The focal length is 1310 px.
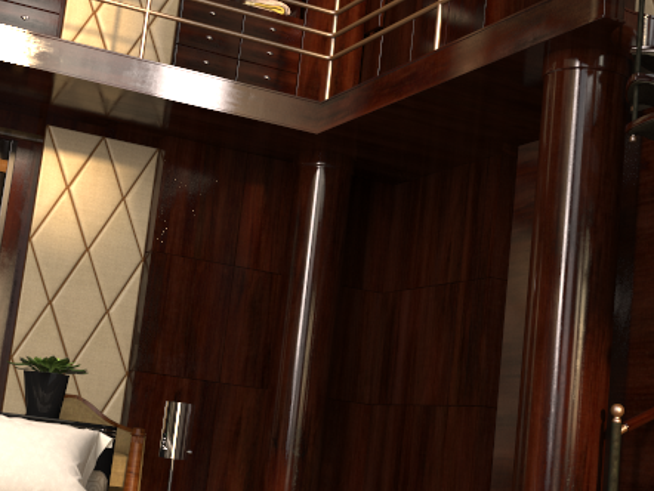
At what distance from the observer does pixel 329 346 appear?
6629 mm

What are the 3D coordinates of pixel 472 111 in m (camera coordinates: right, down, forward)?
(0.63, -0.58, 5.73)

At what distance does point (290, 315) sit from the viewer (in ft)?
21.7

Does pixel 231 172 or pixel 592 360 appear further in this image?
pixel 231 172

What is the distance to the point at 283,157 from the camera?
6.95 meters

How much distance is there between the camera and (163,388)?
21.6 feet

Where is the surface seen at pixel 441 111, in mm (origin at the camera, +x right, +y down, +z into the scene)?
(503, -590, 5780)

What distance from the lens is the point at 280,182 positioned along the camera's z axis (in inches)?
276

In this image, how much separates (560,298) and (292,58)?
10.1 feet

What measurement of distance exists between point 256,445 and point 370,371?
77 cm

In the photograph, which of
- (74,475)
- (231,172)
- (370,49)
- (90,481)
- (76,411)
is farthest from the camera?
(370,49)

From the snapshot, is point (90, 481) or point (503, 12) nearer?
point (90, 481)

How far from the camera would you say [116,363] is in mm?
6584

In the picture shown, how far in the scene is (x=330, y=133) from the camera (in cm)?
636

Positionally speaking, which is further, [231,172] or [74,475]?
[231,172]

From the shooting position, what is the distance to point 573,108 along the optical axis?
4756 mm

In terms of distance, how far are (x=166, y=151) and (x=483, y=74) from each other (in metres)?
2.11

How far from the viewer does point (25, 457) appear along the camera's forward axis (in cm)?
339

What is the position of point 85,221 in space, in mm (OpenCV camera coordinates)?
(-1222, -123, 6585)

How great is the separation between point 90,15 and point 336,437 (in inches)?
101

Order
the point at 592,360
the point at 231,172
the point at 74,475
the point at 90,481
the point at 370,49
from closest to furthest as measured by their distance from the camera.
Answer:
the point at 74,475
the point at 90,481
the point at 592,360
the point at 231,172
the point at 370,49

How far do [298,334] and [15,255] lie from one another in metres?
1.47

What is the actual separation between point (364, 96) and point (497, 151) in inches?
30.6
